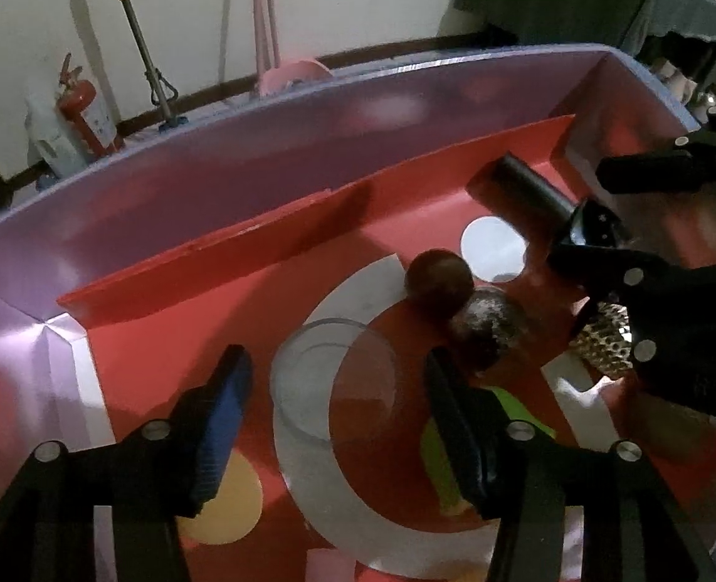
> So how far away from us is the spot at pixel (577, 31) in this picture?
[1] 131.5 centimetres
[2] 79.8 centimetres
2
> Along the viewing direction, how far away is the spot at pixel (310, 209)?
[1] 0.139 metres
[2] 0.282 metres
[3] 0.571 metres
1
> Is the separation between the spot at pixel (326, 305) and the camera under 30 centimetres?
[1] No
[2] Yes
2
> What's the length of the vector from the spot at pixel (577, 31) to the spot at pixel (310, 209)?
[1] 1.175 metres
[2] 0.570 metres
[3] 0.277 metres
1
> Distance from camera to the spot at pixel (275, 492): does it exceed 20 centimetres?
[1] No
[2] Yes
1
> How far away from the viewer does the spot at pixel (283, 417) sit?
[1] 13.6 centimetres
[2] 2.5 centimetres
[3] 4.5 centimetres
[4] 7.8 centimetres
1
